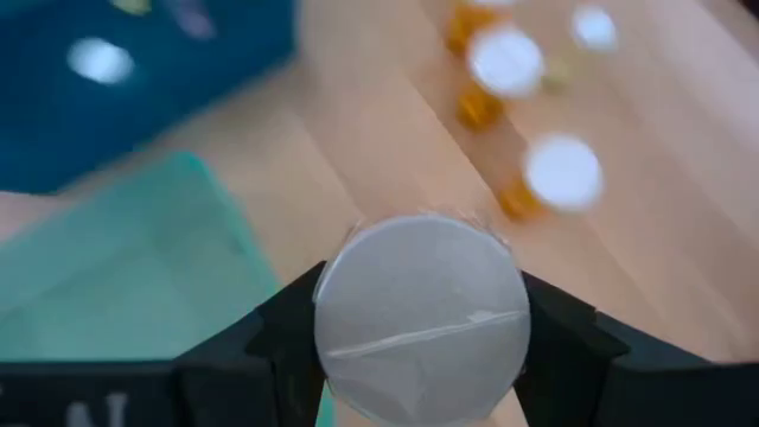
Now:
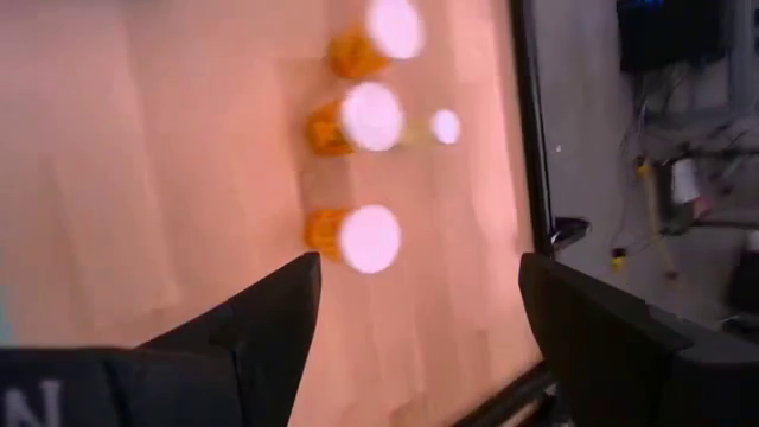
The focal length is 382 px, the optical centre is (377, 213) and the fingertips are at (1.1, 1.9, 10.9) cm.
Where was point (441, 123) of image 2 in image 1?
[586, 30]
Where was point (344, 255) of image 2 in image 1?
[541, 201]
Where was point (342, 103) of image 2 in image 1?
[471, 68]
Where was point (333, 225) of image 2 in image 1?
[519, 178]
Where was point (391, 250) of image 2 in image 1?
[594, 174]
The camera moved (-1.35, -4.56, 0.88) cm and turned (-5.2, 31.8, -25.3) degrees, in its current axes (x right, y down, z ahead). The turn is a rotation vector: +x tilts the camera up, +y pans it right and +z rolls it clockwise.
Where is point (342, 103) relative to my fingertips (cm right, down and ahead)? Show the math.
Match in image 1: (471, 68)
Lens distortion: small
With the camera's turn undone = (471, 68) rotated by (5.2, -31.8, 25.3) degrees = (323, 40)
Shift in y = 40 - 103 = -63 px
Pixels from centre = 40 - 213 = -173 px
Depth = (focal length * move down - pixels from centre * move ahead) / shift = (382 * (-4.56) - (-173) * 0.88) / (-63) = (-1741.92 - (-152.24)) / (-63) = -1589.68 / (-63) = 25.2 cm
Right of the camera = (x - centre x) * depth / focal length = (342 - 377) * 25.2 / 382 = -2.3 cm
Down from the camera = (y - centre y) * depth / focal length = (103 - 213) * 25.2 / 382 = -7.3 cm
Offset = (right, down, depth) - fingertips = (-2.3, -7.3, 25.2) - (1.1, 1.9, 10.9) = (-3.4, -9.2, 14.3) cm
Between the fingers? no
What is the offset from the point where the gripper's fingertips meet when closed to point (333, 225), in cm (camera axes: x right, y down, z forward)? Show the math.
Match in image 1: (519, 178)
Lens distortion: small
With the camera's turn undone = (519, 178) rotated by (5.2, -31.8, 25.3) degrees = (316, 161)
Shift in y = 161 - 225 = -64 px
Pixels from centre = 161 - 213 = -52 px
Depth = (focal length * move down - pixels from centre * move ahead) / shift = (382 * (-4.56) - (-52) * 0.88) / (-64) = (-1741.92 - (-45.76)) / (-64) = -1696.16 / (-64) = 26.5 cm
Right of the camera = (x - centre x) * depth / focal length = (333 - 377) * 26.5 / 382 = -3.1 cm
Down from the camera = (y - centre y) * depth / focal length = (225 - 213) * 26.5 / 382 = 0.8 cm
Offset = (right, down, depth) - fingertips = (-3.1, 0.8, 26.5) - (1.1, 1.9, 10.9) = (-4.2, -1.1, 15.6) cm
Between the fingers? no
